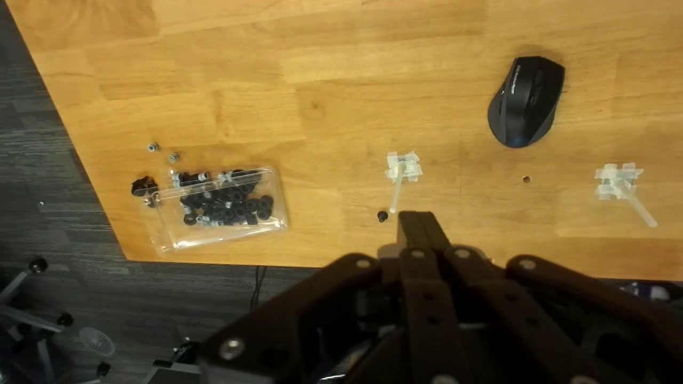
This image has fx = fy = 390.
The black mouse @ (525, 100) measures 6 cm across.
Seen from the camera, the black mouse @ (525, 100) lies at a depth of 42 cm.
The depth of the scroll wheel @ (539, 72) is 41 cm.
